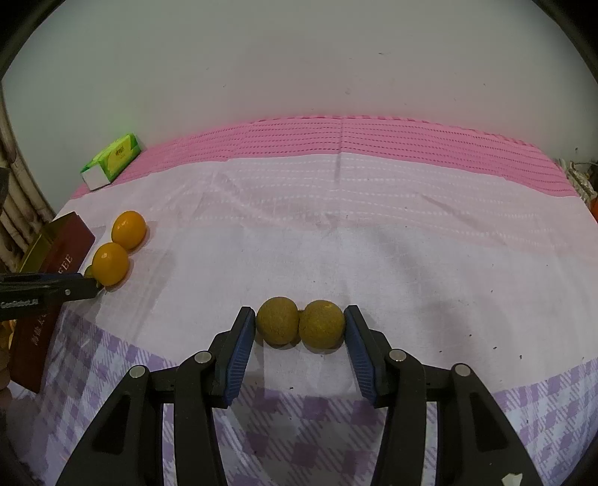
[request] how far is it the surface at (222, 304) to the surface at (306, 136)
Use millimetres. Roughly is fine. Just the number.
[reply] 255
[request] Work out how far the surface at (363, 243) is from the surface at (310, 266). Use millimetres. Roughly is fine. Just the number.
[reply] 41
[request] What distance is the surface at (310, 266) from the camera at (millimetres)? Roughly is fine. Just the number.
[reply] 151
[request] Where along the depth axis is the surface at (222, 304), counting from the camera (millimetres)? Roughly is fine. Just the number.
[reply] 141
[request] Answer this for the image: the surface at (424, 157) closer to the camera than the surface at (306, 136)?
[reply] yes
